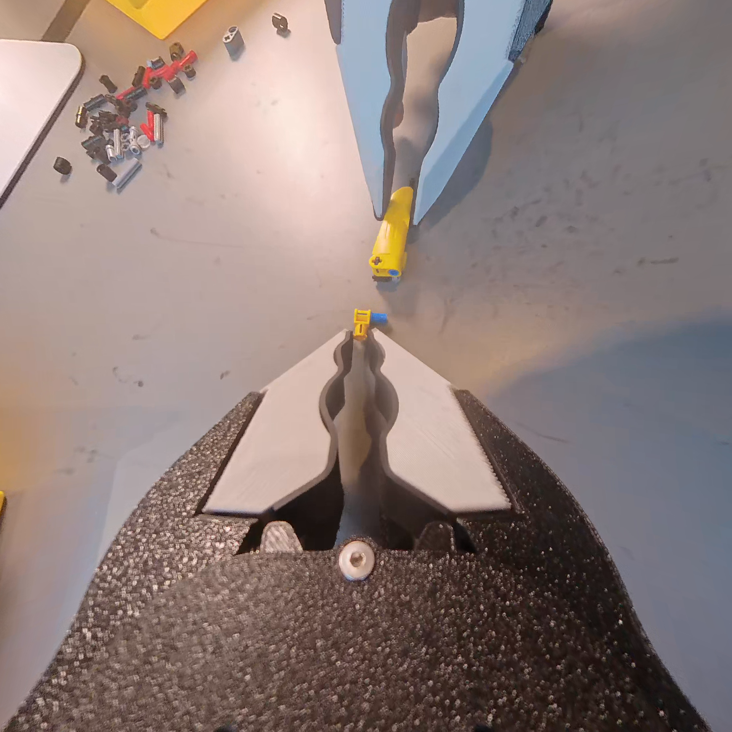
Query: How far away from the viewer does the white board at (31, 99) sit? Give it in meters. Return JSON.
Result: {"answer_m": 0.243}
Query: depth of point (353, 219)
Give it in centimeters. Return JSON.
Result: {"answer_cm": 17.3}
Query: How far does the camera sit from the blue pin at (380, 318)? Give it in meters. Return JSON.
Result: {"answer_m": 0.152}
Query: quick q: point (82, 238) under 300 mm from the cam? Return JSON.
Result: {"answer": true}
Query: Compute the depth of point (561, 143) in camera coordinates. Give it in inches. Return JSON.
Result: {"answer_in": 6.3}
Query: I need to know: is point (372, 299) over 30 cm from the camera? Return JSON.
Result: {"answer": false}
